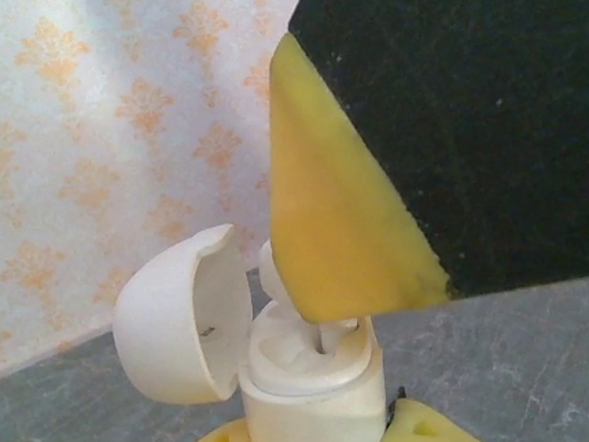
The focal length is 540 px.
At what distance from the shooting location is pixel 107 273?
578 mm

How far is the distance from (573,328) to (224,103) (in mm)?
434

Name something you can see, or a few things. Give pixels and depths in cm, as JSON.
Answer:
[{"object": "white charging case", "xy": [310, 413], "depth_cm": 6.7}]

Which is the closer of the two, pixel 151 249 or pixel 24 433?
pixel 24 433

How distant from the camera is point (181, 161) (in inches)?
23.06

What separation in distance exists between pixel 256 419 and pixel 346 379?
0.013 metres

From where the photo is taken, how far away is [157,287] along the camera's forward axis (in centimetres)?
7.2

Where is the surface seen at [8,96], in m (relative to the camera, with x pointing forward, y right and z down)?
(0.470, -0.243, -0.105)

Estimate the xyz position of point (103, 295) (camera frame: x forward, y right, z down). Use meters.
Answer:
(0.585, -0.205, 0.081)

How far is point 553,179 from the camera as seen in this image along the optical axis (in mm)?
44

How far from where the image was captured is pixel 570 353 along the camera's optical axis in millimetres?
506

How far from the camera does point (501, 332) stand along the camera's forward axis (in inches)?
21.20

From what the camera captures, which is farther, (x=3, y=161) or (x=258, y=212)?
(x=258, y=212)

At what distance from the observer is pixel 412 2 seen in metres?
0.051

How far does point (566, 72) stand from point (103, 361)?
56.8 centimetres

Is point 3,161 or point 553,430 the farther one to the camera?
point 3,161

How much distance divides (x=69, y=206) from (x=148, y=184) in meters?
0.082

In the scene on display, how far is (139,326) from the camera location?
0.070 meters
